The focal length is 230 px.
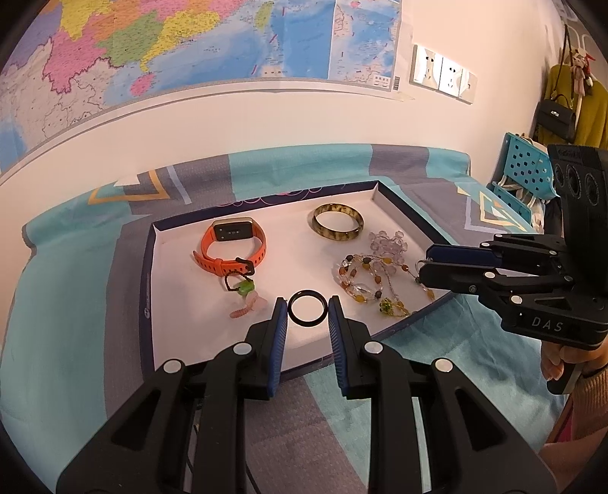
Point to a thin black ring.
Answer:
(307, 308)

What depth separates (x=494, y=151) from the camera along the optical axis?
0.584 m

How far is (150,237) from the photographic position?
0.202 meters

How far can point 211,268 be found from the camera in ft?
0.668

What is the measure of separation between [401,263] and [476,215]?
0.241 m

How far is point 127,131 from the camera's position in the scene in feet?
0.757

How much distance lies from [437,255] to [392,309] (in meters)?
0.066

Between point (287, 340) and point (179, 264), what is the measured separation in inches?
5.28

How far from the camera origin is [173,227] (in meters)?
0.229

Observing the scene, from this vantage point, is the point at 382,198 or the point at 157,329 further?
the point at 382,198

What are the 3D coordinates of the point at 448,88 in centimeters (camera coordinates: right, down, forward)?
(32.6, -35.6, 36.7)

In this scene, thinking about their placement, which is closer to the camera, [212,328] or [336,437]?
[336,437]

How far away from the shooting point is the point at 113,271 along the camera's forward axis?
7.68 inches

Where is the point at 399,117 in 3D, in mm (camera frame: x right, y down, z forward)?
(186, -254, 390)

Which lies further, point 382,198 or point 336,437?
point 382,198

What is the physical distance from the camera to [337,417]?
128 mm

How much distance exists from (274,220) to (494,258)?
0.230 metres

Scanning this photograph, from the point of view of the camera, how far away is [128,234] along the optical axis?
236 millimetres
